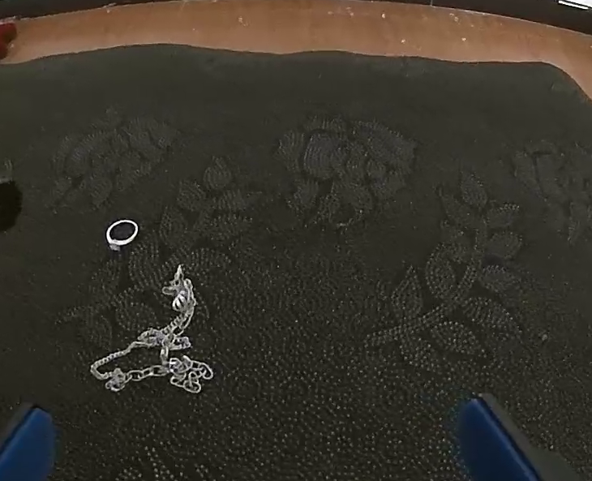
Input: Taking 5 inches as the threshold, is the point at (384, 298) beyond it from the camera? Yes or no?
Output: yes
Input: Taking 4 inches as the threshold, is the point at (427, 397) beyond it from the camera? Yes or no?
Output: yes
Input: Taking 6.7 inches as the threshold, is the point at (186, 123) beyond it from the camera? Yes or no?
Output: yes
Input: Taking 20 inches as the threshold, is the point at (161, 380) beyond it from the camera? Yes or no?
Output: no
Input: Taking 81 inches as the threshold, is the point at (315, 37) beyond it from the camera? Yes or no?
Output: no
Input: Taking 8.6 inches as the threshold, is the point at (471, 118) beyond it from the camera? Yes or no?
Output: yes
